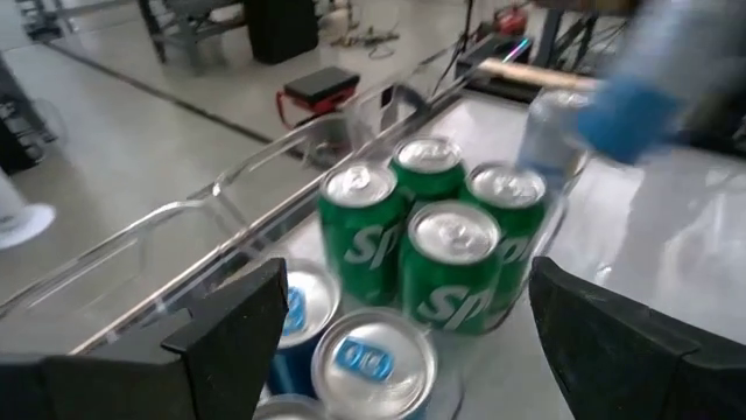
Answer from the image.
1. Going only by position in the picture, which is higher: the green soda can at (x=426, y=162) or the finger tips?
In the picture, the green soda can at (x=426, y=162) appears higher than the finger tips.
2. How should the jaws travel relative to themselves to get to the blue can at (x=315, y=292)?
40 mm to the left, 46 mm down and 67 mm forward to reach the blue can at (x=315, y=292).
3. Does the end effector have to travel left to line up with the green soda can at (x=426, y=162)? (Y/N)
N
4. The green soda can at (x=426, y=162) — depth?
It's 293 mm away.
